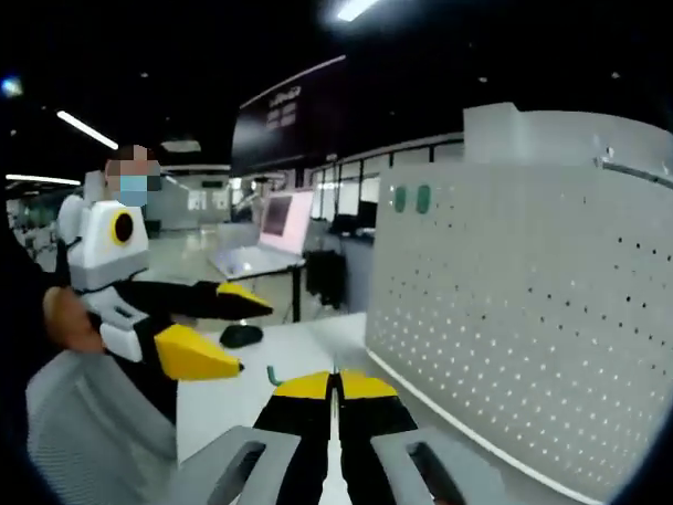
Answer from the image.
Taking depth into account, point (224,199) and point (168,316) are 5.4 m apart.
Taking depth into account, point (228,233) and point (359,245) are 2.3 m apart.
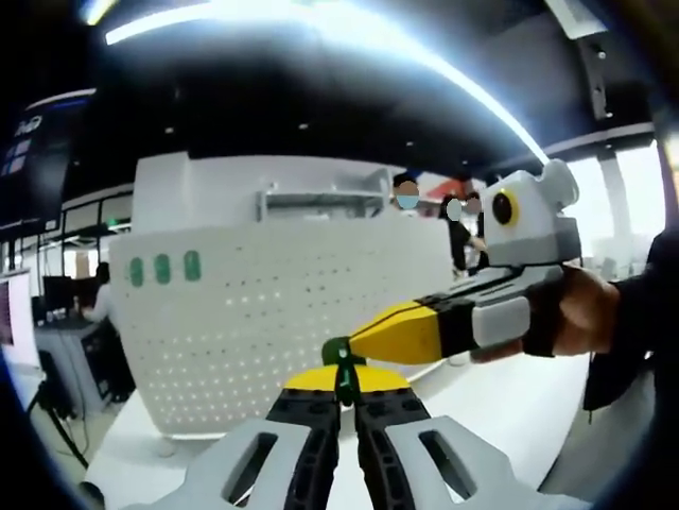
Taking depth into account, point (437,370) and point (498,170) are 5.3 m apart.
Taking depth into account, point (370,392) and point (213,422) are 0.4 m apart.
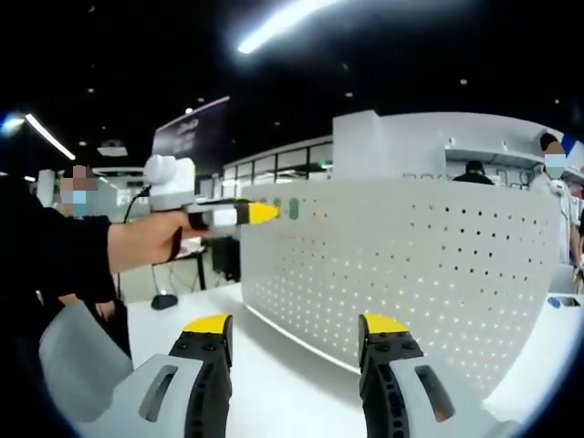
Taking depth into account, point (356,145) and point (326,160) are 1.3 m apart.
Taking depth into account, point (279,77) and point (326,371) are 2.8 m apart.
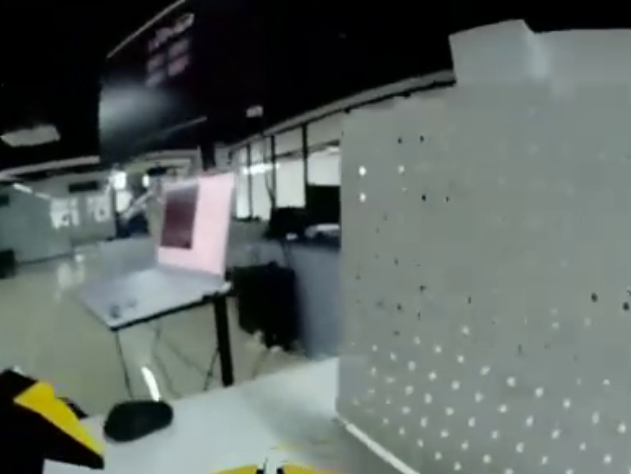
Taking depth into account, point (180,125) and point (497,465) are 0.7 m apart.
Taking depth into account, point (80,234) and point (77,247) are 0.2 m apart.
